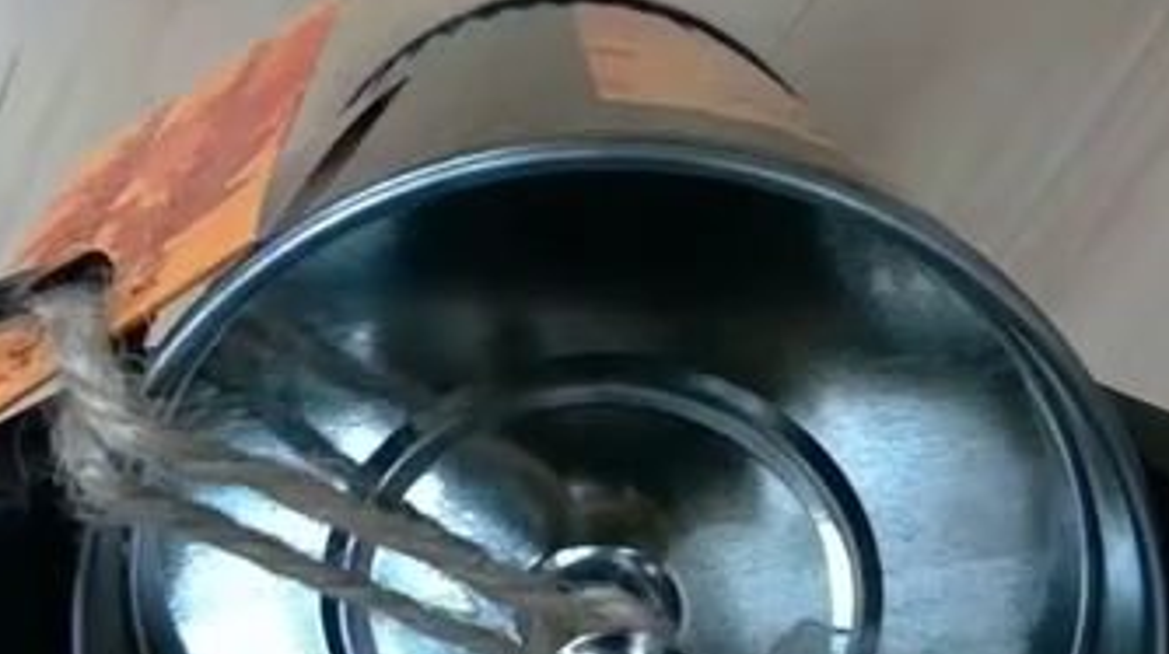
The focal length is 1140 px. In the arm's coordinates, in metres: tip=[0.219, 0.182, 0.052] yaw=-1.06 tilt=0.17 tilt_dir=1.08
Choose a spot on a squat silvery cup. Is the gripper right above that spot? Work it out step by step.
Squat silvery cup: pixel (617, 536)
Going straight down, the gripper lands at: (585, 430)
Error right in the image ≈ 0.002 m
Error up in the image ≈ 0.003 m
Image right, in the arm's axes = (cos(yaw), sin(yaw)) = (cos(-1.06), sin(-1.06)) = (0.489, -0.872)
Image up, in the arm's axes = (-sin(yaw), cos(yaw)) = (0.872, 0.489)
Move = error right × image right + error up × image up = 0.002 × (0.489, -0.872) + 0.003 × (0.872, 0.489) = (0.004, 0.000) m
Target = tip + move = (0.219, 0.182) + (0.004, 0.000) = (0.223, 0.182) m
Length of the move = √(0.004² + 0.000²) = 0.004 m
Lined up (within 0.02 m)? 0.004 < 0.02, so yes
